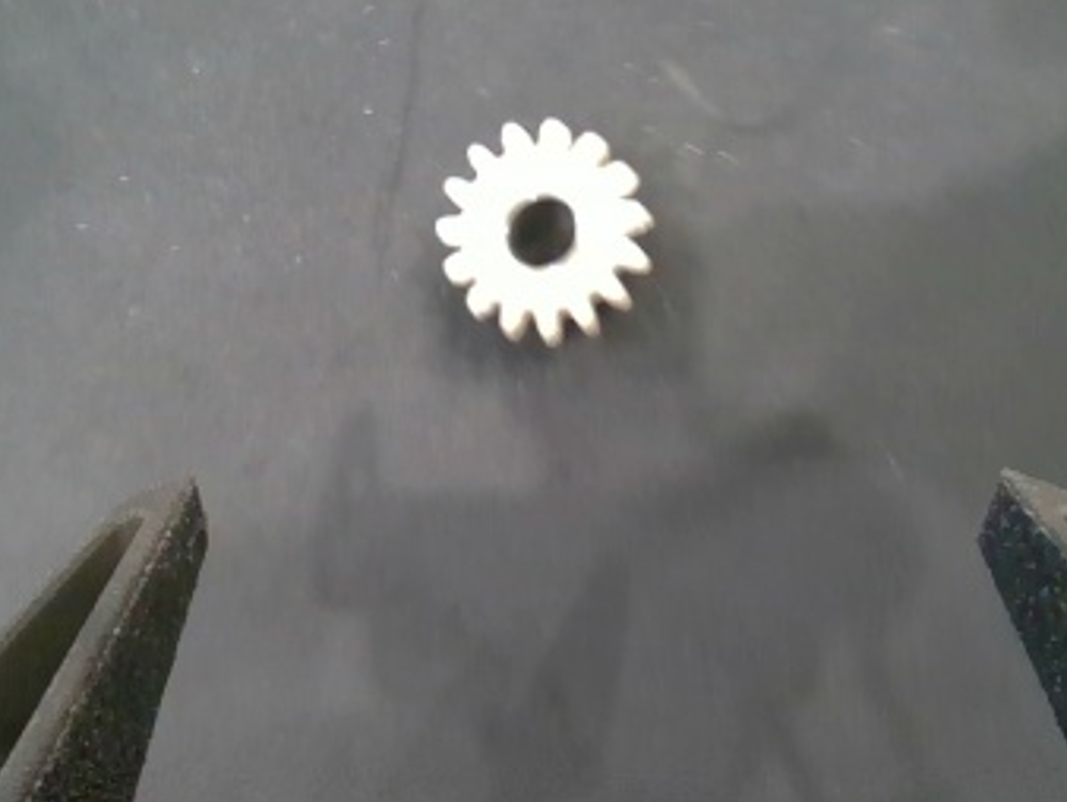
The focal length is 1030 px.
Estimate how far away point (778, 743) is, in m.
0.26
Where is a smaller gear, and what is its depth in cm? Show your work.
Position in the image: (544, 222)
Opposite edges: (469, 286), (631, 172)
Size in the image = sqrt((631 - 469)^2 + (286 - 172)^2) = 198 px
Actual size ≈ 3.9 cm
Depth = focal length * actual size / size in the image = 1030 * 3.9 / 198 = 20.3 cm
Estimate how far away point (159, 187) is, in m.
0.24
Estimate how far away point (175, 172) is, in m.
0.24
